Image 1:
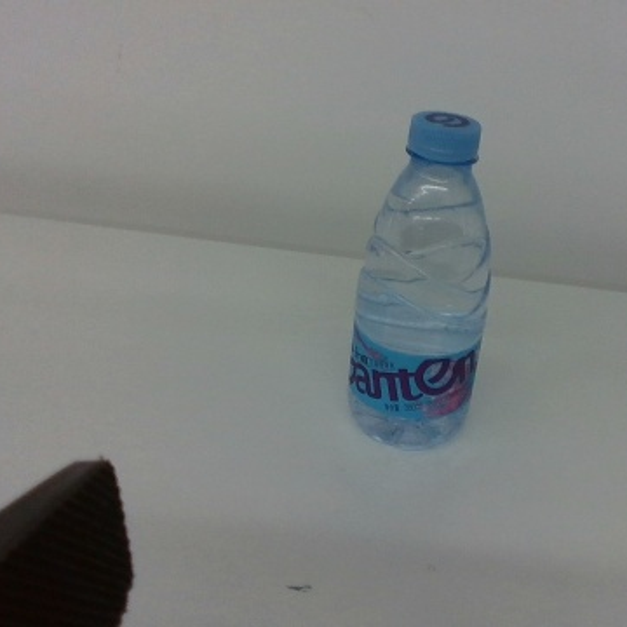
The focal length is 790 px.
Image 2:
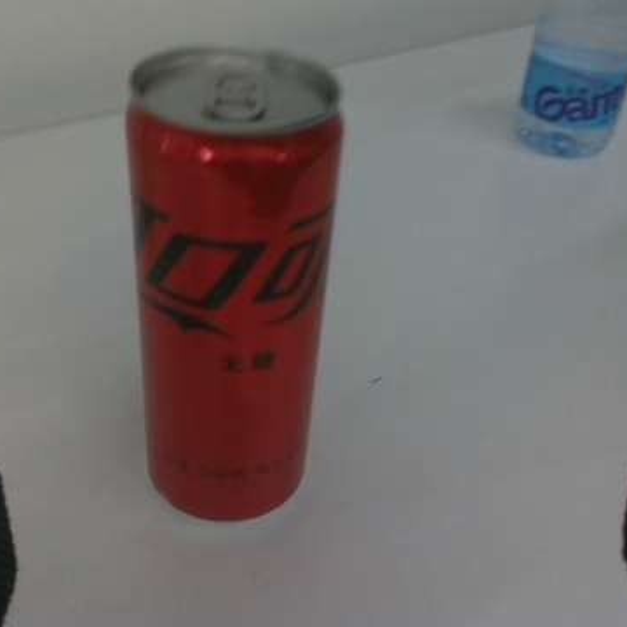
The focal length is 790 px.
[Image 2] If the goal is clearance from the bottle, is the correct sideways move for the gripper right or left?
left

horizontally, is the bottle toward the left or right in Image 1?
right

